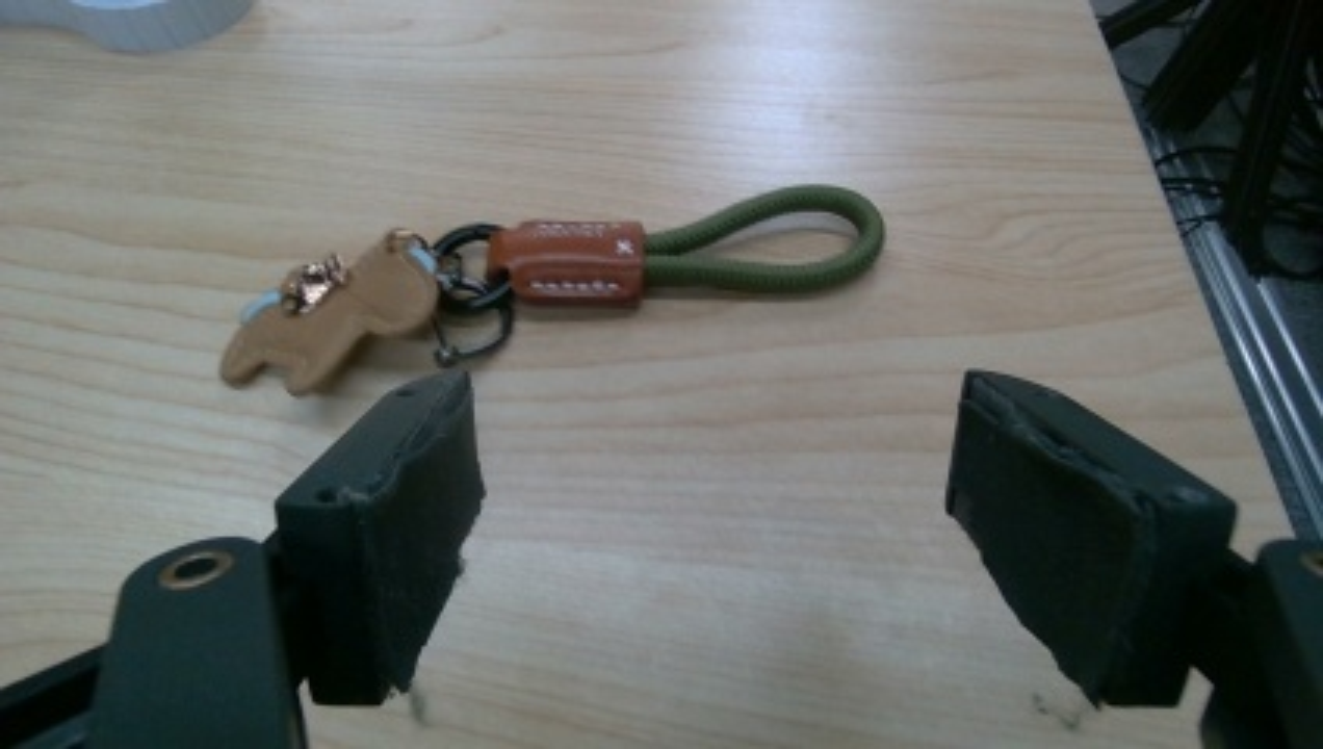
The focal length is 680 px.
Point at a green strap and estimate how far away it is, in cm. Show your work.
Pixel: (672, 269)
Opposite edges: (647, 238), (881, 238)
Apparent size = 881 - 647 = 234 px
Real size: about 6.1 cm
Depth = focal length * real size / apparent size = 680 * 6.1 / 234 = 17.7 cm
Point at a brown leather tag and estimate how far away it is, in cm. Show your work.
Pixel: (572, 260)
Opposite edges: (488, 263), (641, 263)
Apparent size = 641 - 488 = 153 px
Real size: about 3.7 cm
Depth = focal length * real size / apparent size = 680 * 3.7 / 153 = 16.4 cm
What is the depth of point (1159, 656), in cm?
6.7
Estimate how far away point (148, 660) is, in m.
0.052
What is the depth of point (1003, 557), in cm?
8.5
